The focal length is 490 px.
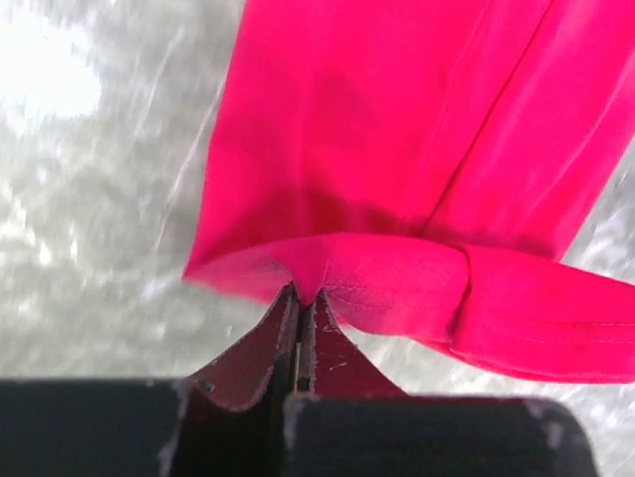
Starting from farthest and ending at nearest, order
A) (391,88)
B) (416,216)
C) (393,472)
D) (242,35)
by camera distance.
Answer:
1. (416,216)
2. (391,88)
3. (242,35)
4. (393,472)

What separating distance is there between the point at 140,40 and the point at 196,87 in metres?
0.03

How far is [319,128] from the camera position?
21.0 cm

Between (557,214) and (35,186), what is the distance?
25.5 cm

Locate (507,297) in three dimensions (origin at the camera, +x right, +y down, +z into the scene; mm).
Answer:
(74, 23, 186)

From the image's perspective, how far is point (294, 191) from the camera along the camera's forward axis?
0.707 ft

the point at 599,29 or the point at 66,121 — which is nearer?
the point at 66,121

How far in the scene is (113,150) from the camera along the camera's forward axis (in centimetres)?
19.8

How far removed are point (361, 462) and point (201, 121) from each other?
190 millimetres

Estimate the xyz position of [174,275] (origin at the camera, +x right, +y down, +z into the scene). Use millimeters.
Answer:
(-68, 17, 233)

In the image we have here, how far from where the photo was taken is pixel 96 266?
0.22 m

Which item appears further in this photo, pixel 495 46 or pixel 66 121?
pixel 495 46

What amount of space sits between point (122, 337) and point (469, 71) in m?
0.21

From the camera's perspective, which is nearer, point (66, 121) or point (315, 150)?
point (66, 121)

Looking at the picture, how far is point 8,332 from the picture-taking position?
224 millimetres

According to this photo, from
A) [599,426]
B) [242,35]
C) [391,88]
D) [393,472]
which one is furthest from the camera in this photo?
[599,426]

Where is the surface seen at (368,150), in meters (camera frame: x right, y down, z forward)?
(0.023, -0.040, 0.219)

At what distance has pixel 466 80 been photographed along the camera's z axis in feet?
0.71

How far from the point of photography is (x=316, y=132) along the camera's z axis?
0.21m

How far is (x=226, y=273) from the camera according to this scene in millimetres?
221

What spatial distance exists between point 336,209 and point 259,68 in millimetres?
70

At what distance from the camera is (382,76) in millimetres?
208

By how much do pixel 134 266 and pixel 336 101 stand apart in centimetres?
11.8
